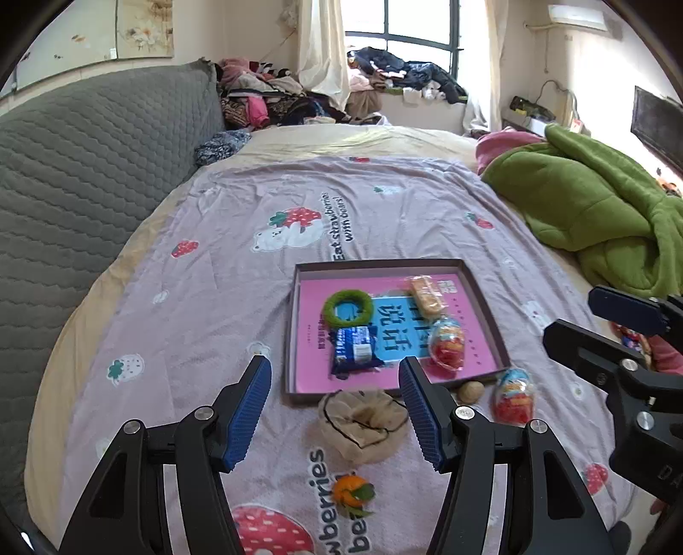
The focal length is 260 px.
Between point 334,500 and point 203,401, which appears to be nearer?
point 334,500

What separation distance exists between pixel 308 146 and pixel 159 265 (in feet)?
2.777

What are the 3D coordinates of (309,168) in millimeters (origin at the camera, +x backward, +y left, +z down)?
(-770, 87, -395)

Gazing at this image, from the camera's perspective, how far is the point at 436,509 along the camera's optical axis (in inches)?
7.73

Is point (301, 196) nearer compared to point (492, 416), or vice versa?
point (492, 416)

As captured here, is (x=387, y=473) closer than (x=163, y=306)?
Yes

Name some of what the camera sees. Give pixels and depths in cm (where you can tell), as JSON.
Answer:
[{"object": "blue snack packet", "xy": [355, 349], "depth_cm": 32.8}, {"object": "bedsheet", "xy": [205, 308], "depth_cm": 40.2}, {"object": "wrapped cake", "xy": [426, 297], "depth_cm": 38.3}, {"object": "green ring", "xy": [348, 308]}, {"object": "beige pouch", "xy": [363, 421], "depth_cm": 26.2}, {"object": "small walnut-like nut", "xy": [471, 392], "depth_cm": 28.1}]

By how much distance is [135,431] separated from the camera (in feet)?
0.188

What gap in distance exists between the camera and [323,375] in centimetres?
33.0

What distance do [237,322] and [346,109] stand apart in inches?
94.25

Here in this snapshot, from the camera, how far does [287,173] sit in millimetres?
755

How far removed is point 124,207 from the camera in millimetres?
582

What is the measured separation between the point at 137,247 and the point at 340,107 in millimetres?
2005

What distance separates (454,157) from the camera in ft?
3.126

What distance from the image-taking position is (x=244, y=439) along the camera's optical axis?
0.078 metres

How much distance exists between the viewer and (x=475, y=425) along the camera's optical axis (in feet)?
0.219

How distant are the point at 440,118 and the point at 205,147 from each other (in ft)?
7.881

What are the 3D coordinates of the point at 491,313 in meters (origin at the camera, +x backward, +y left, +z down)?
(-0.355, -0.236, 0.032)
